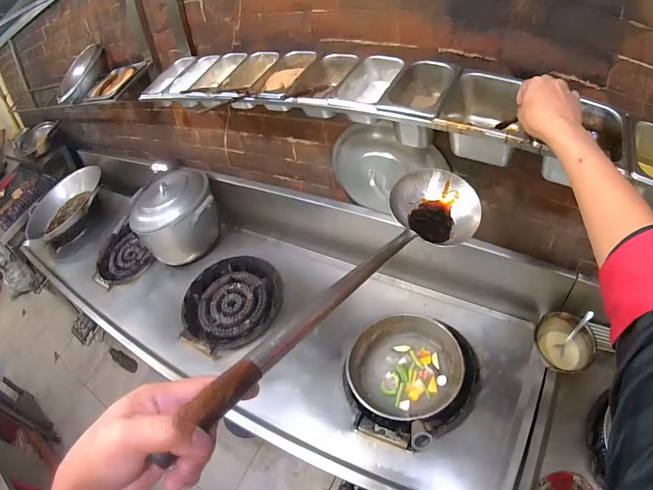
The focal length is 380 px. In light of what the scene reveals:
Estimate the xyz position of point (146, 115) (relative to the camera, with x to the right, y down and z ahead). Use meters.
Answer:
(-0.760, -0.537, 1.397)

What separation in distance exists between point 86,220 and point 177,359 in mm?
1066

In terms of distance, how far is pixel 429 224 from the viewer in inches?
21.48

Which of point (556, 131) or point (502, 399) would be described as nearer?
point (556, 131)

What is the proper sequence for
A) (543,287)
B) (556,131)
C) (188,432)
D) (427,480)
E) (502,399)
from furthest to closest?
1. (543,287)
2. (502,399)
3. (427,480)
4. (556,131)
5. (188,432)

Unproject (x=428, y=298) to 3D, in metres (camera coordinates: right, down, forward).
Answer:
(0.286, 0.151, 1.049)

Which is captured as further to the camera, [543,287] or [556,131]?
[543,287]

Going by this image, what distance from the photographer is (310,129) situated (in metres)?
1.022

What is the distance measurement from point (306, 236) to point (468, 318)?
23.59 inches

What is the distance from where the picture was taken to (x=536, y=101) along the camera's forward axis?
410mm

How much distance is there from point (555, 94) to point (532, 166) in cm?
39.8

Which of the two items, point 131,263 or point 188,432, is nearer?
point 188,432

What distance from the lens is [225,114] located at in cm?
114.2

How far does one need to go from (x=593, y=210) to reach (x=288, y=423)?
816 mm

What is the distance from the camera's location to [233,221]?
144.6 centimetres

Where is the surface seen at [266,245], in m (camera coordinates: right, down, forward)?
(-0.208, 0.001, 1.316)

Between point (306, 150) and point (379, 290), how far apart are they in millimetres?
453

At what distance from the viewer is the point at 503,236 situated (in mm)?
876

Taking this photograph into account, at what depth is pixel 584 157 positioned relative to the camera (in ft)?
1.117

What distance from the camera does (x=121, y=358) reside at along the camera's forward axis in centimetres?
137.0

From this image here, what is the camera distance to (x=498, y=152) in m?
0.586

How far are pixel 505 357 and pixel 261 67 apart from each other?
3.120 ft

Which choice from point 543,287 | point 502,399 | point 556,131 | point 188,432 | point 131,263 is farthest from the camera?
point 131,263
